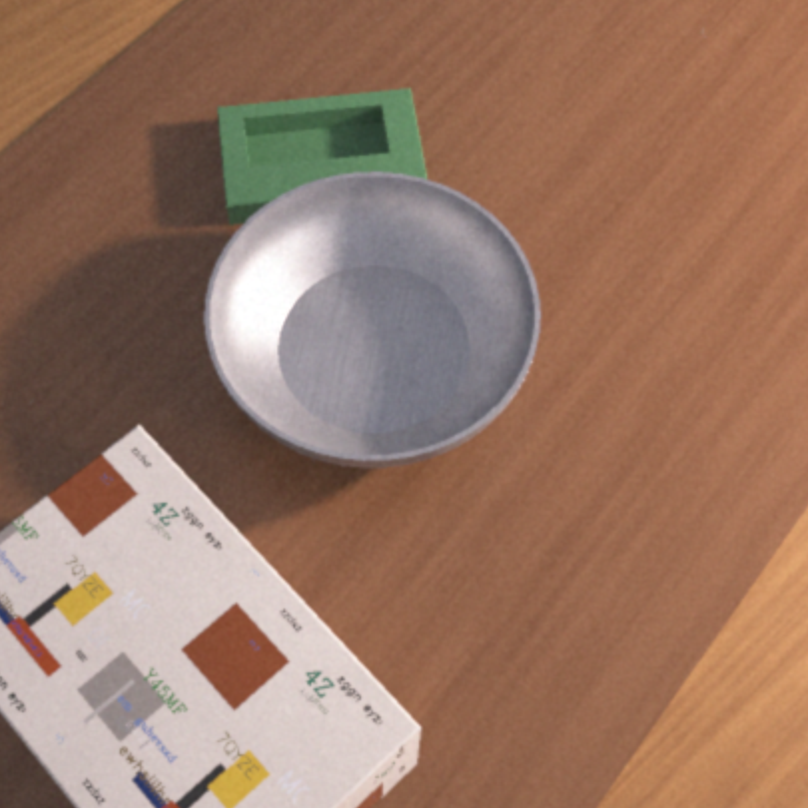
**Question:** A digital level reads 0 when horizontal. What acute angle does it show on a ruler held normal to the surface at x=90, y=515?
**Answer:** ~90°

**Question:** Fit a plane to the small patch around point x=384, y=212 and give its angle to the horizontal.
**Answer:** ~52°

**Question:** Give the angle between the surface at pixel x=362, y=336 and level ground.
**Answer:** ~0°

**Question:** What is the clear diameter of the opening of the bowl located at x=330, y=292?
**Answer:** ~11.3cm

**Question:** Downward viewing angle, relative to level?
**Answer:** ~63°

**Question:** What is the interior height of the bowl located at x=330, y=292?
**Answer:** ~2.8cm

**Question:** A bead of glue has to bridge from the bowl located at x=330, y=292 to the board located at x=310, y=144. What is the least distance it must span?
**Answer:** ~1.2cm

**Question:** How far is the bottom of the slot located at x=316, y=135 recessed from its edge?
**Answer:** ~1.1cm

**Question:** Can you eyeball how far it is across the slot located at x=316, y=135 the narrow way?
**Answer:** ~2.4cm

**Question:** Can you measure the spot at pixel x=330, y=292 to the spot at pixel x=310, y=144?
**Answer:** ~7.3cm

